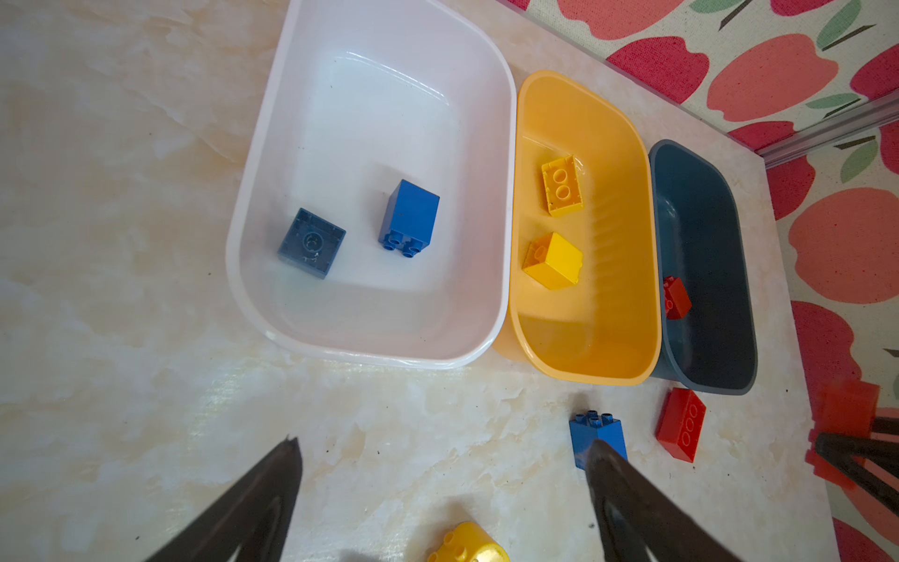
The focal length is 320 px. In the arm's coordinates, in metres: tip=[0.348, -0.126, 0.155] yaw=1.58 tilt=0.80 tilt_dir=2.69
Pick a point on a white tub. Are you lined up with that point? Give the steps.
White tub: at (389, 122)
Where the gripper would land if it went straight down: (355, 398)
Error right in the image ≈ 0.015 m
Error up in the image ≈ 0.209 m
Image right, in the arm's axes = (cos(yaw), sin(yaw)) = (cos(1.58), sin(1.58)) = (-0.009, 1.000)
Image up, in the arm's axes = (-sin(yaw), cos(yaw)) = (-1.000, -0.009)
Move = error right × image right + error up × image up = 0.015 × (-0.009, 1.000) + 0.209 × (-1.000, -0.009) = (-0.209, 0.013) m
Goal = tip + move = (0.348, -0.126) + (-0.209, 0.013) = (0.139, -0.113) m
Distance to move = √((-0.209)² + 0.013²) = 0.209 m
Lined up (within 0.02 m)? 0.209 ≥ 0.02, so no
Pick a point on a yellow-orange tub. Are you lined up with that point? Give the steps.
Yellow-orange tub: at (583, 341)
Where the gripper would land if it went straight down: (355, 398)
Error right in the image ≈ 0.224 m
Error up in the image ≈ 0.040 m
Image right, in the arm's axes = (cos(yaw), sin(yaw)) = (cos(1.58), sin(1.58)) = (-0.009, 1.000)
Image up, in the arm's axes = (-sin(yaw), cos(yaw)) = (-1.000, -0.009)
Move = error right × image right + error up × image up = 0.224 × (-0.009, 1.000) + 0.040 × (-1.000, -0.009) = (-0.042, 0.224) m
Goal = tip + move = (0.348, -0.126) + (-0.042, 0.224) = (0.306, 0.098) m
Distance to move = √((-0.042)² + 0.224²) = 0.228 m
Lined up (within 0.02 m)? 0.228 ≥ 0.02, so no
